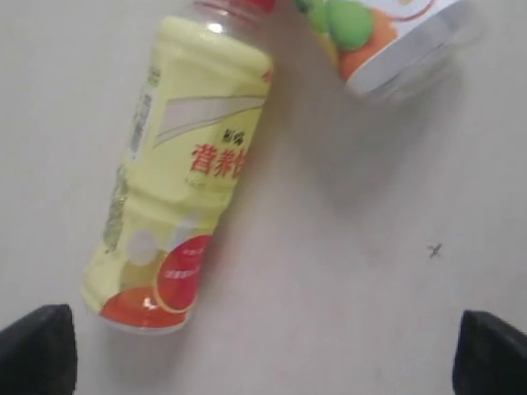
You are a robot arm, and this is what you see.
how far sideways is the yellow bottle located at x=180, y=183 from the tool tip 0.044 metres to the left or so.
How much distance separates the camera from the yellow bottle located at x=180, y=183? That's 0.249 metres.
